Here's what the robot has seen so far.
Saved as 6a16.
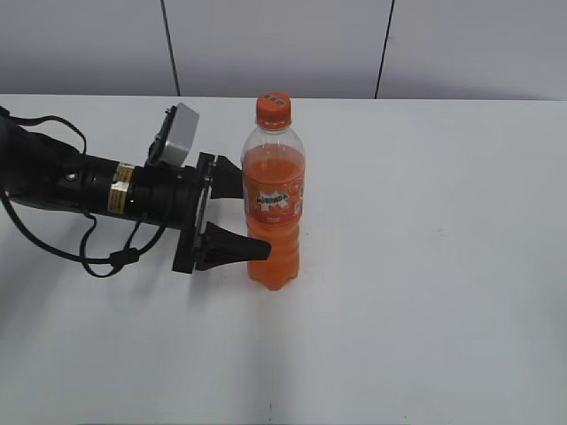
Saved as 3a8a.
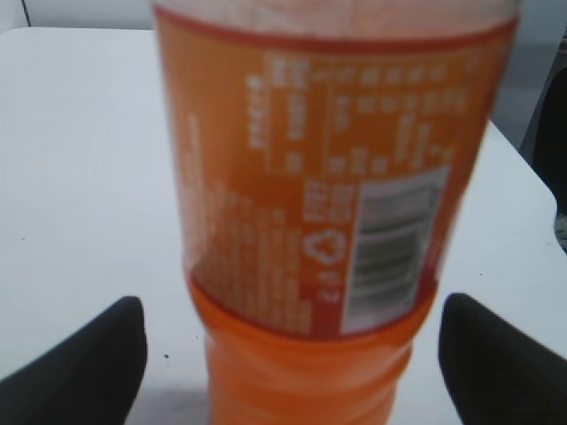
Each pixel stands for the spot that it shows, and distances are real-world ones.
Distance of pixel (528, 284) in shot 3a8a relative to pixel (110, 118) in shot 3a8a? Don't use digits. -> Thirty-five centimetres.
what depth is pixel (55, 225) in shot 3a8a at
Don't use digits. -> Twenty-eight centimetres.
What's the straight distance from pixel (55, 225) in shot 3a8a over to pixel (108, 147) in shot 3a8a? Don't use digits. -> Nine centimetres.
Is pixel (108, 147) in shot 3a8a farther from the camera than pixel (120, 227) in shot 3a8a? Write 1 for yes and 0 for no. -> 1
